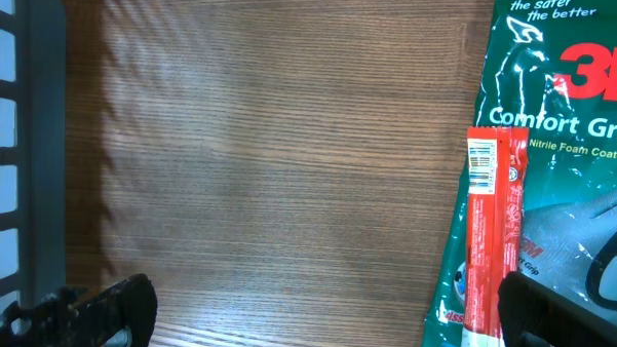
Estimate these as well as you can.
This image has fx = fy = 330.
<question>Find the gripper displacement, left-right and up-down in the camera view, that aligns it with the green glove pack seen at x=569, y=77.</question>
<answer>0.133 m to the right and 0.040 m up.</answer>
<question>How far does the arm still need to advance before the fingertips are even with the barcode strip seen at x=483, y=147?</question>
<answer>~0.110 m.</answer>
<question>what correction lines the end effector up with the barcode strip seen at x=483, y=147? horizontal and vertical</question>
<answer>0.090 m to the right and 0.001 m up.</answer>
